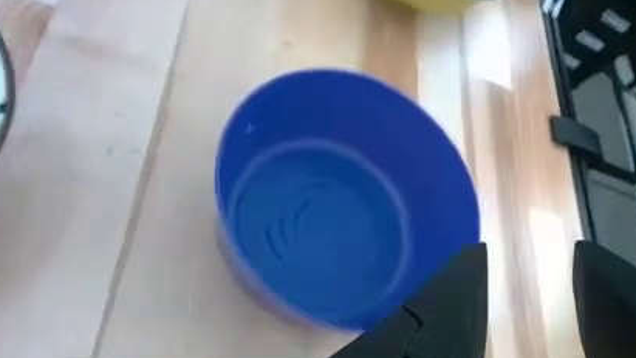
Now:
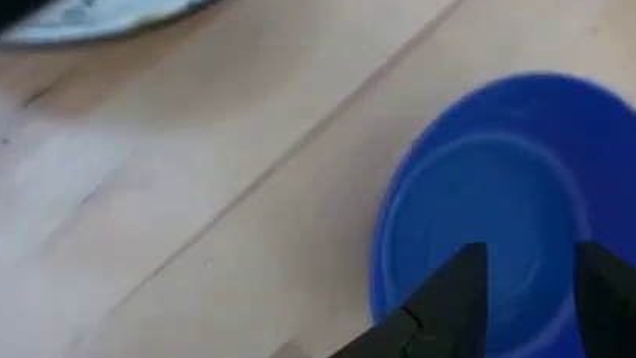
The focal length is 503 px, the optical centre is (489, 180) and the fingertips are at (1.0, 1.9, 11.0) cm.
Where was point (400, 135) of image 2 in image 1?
[198, 188]
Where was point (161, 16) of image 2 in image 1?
out of view
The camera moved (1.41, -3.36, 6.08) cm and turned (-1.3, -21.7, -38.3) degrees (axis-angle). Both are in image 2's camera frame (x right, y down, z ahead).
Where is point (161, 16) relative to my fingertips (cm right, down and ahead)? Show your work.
Match in image 1: out of view, so can't triangulate
Estimated depth ≈ 10.5 cm
Right of the camera = (x - centre x) · depth / focal length = (161 - 489) · 10.5 / 503 = -6.8 cm
Down from the camera = (y - centre y) · depth / focal length = (16 - 180) · 10.5 / 503 = -3.4 cm
Offset = (right, down, depth) - fingertips = (-6.8, -3.4, 10.5) - (1.0, 1.9, 11.0) = (-7.8, -5.3, -0.5) cm
Between the fingers? no
